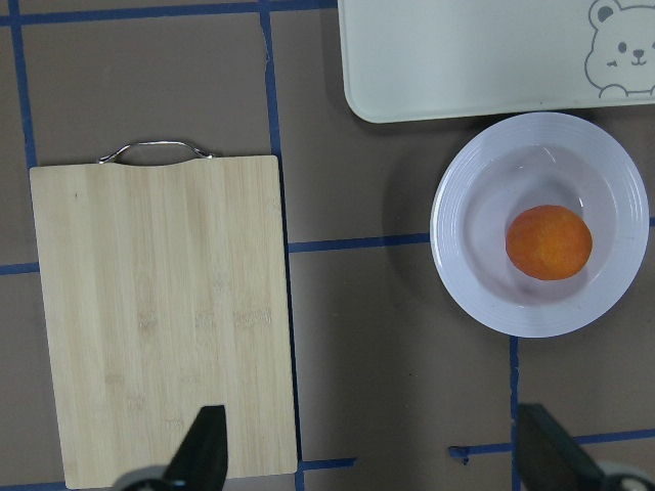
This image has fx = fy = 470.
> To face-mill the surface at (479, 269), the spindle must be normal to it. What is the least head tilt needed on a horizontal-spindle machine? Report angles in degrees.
57
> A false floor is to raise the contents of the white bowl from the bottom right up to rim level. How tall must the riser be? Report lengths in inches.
1.1
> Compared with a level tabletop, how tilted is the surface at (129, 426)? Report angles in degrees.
2
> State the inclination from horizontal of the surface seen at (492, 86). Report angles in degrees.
1
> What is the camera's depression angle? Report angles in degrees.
84
